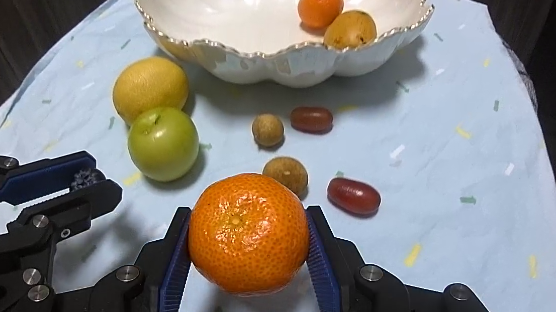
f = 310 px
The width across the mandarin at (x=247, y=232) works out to 0.041 m.
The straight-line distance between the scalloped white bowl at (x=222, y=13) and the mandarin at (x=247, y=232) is 0.301 m.
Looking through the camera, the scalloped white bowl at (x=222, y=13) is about 0.340 m away.
